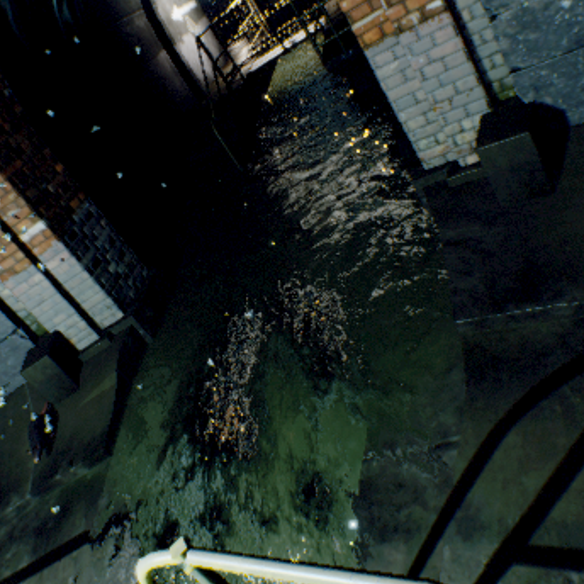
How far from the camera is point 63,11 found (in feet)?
24.4

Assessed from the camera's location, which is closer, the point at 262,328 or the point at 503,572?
the point at 503,572

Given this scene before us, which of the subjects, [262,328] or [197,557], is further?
[262,328]

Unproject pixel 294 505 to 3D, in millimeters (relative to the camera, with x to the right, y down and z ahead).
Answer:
(-10, 1292, 3486)

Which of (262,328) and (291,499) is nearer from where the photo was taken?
(291,499)

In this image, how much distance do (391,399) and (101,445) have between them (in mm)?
2429

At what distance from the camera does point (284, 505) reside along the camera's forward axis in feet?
11.5

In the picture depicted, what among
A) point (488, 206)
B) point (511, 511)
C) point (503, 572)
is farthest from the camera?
point (488, 206)

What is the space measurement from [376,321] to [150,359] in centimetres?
244

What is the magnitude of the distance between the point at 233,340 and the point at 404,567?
290 centimetres

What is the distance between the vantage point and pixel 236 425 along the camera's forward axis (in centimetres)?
424

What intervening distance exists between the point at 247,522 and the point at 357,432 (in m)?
0.91

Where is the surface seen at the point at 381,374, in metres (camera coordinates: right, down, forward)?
(0.55, 0.52, 3.67)

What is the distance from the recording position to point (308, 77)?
12366 mm

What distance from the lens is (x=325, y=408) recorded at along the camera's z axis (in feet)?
12.8

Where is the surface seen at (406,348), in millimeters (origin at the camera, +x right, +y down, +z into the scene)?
(723, 354, 3708)

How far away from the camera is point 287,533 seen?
3.40m

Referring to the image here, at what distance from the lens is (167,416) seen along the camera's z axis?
4.56 meters

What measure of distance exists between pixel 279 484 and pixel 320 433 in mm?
418

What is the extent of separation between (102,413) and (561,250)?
374 cm

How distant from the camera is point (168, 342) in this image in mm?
5514

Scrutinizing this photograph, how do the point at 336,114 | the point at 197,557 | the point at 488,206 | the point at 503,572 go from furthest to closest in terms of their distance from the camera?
1. the point at 336,114
2. the point at 488,206
3. the point at 503,572
4. the point at 197,557

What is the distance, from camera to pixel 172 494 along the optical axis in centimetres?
384
